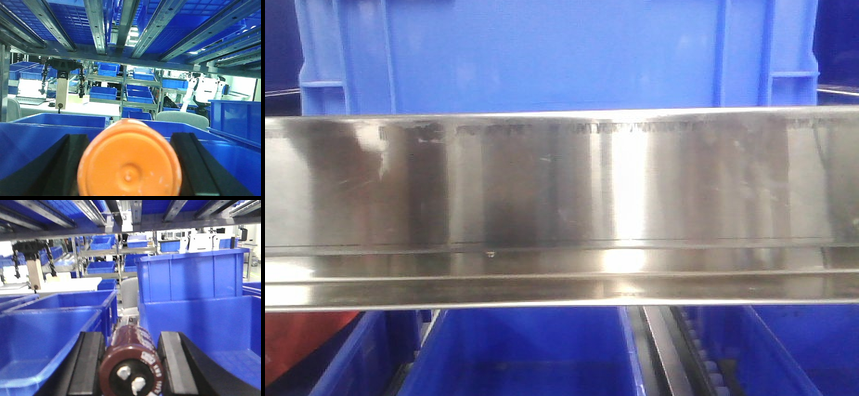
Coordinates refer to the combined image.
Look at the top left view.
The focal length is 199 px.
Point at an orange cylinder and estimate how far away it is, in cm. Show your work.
Pixel: (129, 167)
Edge pixels: (81, 157), (177, 157)
Apparent size = 177 − 81 = 96 px
Real size ≈ 4.3 cm
Depth = focal length × real size / apparent size = 199 × 4.3 / 96 = 8.9 cm
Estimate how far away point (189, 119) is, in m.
1.57
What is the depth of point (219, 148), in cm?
63.8
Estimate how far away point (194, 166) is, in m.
0.09
